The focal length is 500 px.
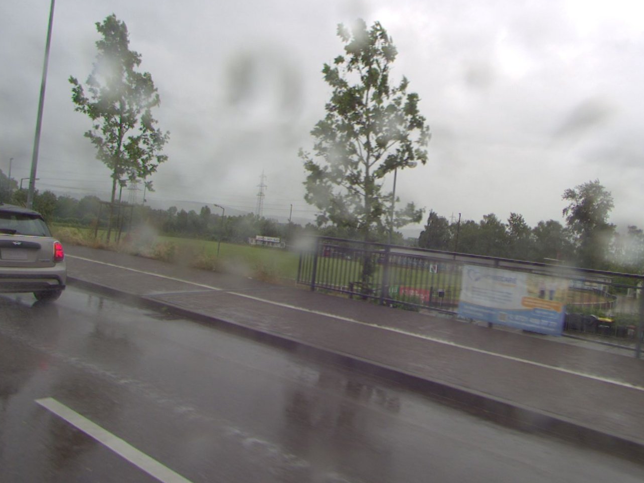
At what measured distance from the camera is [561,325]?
8344mm

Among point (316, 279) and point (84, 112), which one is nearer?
point (316, 279)

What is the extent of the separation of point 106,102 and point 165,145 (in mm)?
2574

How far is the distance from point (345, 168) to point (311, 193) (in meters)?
1.17

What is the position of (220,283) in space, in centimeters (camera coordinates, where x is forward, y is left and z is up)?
(1183, 236, -93)

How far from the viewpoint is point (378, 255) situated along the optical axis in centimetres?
1247

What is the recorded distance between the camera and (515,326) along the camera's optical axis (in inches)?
348

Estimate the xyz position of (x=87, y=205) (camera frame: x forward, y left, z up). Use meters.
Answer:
(7.69, 3.47, 0.52)

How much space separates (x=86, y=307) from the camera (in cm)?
741

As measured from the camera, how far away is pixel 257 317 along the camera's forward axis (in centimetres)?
836

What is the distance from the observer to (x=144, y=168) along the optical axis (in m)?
19.6

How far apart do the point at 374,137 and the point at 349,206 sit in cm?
177

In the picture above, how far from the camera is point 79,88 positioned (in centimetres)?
1784

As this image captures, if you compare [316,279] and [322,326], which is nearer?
[322,326]

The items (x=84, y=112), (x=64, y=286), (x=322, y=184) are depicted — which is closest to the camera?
(x=64, y=286)

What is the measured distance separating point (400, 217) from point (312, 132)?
3180 millimetres

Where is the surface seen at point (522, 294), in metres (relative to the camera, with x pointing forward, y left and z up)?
(8.83, -3.68, -0.93)

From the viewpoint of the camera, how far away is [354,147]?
12200 mm

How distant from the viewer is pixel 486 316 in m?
9.25

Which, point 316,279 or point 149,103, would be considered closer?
point 316,279

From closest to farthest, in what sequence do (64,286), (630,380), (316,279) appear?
(630,380) < (64,286) < (316,279)

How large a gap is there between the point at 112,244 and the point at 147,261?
2.58m

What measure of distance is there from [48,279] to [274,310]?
3.56 m
